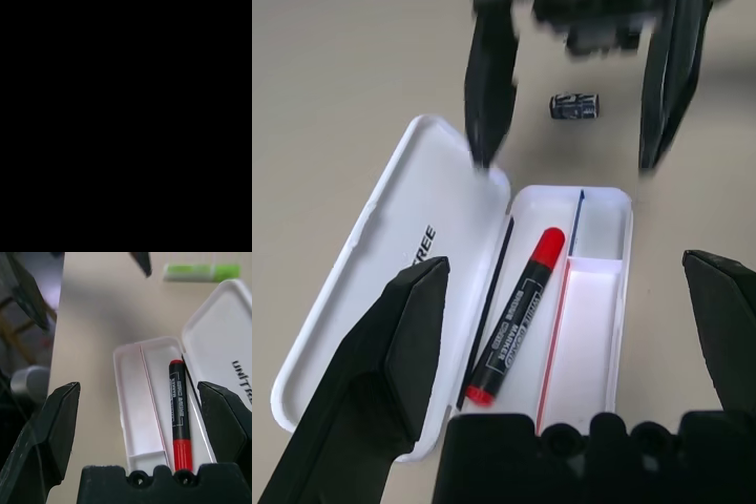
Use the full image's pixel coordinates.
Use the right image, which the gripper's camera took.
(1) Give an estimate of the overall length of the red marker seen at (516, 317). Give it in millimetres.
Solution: 127 millimetres
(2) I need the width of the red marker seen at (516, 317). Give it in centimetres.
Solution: 1.7 centimetres
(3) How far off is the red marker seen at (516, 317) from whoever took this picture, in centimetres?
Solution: 25.2 centimetres
